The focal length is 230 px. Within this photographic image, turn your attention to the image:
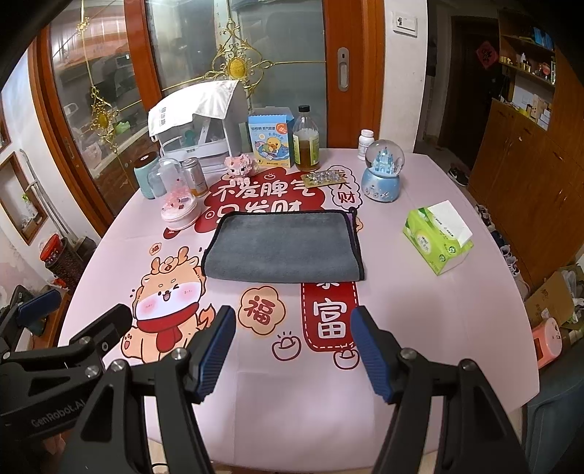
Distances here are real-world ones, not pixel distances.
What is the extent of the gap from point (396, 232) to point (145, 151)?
3.562ft

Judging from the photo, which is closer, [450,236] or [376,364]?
[376,364]

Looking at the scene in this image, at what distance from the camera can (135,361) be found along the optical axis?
297 millimetres

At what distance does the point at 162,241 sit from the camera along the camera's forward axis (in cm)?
49.1

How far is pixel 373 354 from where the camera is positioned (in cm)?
8.8

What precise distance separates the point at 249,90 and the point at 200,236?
0.53 metres

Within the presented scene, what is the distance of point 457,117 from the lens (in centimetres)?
203.5

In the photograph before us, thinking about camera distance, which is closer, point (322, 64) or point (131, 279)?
point (131, 279)

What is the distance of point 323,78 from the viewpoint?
582 millimetres

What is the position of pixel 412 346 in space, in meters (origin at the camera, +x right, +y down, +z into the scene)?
(0.193, 0.154, 0.297)

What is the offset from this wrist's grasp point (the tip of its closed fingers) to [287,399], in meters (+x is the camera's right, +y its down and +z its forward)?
(-0.009, 0.174, 0.137)

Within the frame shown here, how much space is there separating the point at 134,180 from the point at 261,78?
0.83 metres

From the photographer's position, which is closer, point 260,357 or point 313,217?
point 260,357

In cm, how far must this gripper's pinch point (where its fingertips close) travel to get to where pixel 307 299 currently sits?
24.8

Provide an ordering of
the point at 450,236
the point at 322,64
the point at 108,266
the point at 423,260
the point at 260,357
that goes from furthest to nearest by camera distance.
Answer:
the point at 322,64 → the point at 108,266 → the point at 423,260 → the point at 450,236 → the point at 260,357

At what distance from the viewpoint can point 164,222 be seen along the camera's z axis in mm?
538

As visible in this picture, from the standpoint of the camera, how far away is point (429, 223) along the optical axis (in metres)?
0.38

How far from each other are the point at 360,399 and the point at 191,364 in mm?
282

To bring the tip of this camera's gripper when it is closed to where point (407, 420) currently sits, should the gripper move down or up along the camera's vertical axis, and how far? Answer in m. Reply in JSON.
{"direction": "down", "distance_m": 0.017}

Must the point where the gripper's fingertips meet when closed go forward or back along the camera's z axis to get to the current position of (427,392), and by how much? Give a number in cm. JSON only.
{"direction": "back", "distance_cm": 7.3}

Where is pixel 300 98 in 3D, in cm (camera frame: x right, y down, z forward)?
(2.8, -53.3, 64.7)

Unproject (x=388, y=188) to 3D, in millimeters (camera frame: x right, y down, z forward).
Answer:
(230, -150, 485)

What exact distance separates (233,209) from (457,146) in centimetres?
328.9

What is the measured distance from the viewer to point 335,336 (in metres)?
0.33

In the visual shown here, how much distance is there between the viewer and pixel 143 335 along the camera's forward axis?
0.33 m

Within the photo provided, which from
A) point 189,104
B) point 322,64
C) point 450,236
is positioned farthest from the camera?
point 322,64

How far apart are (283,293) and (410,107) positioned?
0.77m
